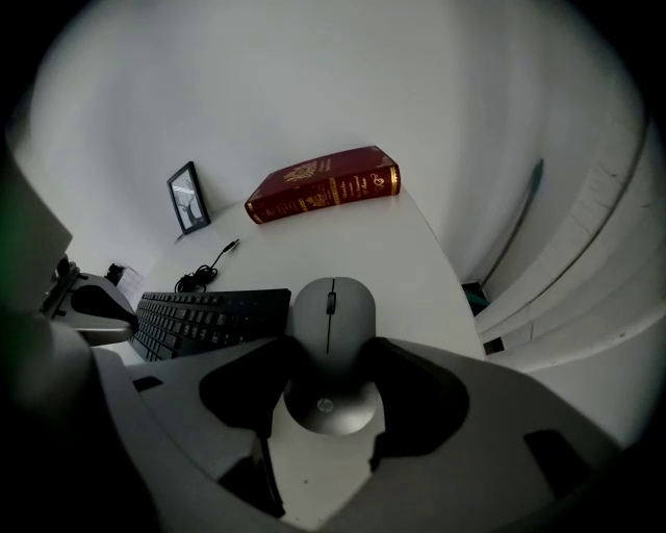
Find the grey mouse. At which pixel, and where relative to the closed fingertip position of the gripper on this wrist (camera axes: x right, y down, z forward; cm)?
(331, 318), offset (0.5, -1.9, -1.0)

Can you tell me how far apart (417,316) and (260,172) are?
47.0cm

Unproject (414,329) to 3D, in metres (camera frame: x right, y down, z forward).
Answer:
(0.065, 0.053, 0.114)

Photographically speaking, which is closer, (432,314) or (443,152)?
(432,314)

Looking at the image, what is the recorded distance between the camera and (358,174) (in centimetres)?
22.0

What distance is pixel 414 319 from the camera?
0.119 metres

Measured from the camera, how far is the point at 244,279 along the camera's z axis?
7.91 inches

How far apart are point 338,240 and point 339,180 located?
0.102 meters

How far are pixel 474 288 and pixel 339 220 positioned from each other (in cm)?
93.8

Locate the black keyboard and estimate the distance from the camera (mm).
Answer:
(213, 318), 142 mm

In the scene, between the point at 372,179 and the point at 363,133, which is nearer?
the point at 372,179

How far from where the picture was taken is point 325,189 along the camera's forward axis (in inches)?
9.35

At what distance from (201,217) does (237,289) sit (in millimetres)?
392

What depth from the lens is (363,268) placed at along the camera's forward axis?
166 mm

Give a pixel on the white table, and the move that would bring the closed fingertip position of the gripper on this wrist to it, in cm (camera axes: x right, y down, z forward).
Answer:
(406, 250), offset (8.8, -6.8, 6.0)

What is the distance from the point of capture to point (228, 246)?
0.822ft

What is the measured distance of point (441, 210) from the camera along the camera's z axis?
42.9 cm

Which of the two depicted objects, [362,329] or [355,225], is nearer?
[362,329]

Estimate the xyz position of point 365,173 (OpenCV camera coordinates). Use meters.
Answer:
(0.048, -0.138, 0.219)

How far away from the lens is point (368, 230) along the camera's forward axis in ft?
0.659

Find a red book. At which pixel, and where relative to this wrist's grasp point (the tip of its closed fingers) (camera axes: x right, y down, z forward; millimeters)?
(325, 183), offset (-7, -178, 125)
